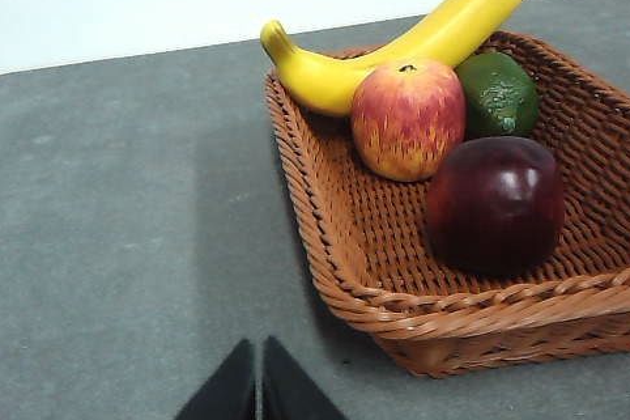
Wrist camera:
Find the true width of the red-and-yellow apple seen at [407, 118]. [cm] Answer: ~6.8 cm
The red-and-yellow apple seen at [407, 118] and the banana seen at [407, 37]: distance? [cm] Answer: ~10.0 cm
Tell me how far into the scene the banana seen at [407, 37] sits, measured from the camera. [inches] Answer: ~16.3 in
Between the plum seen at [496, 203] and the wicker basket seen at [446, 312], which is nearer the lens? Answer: the wicker basket
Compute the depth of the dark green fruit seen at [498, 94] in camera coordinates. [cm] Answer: ~36.7 cm
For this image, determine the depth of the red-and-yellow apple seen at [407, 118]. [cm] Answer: ~34.1 cm
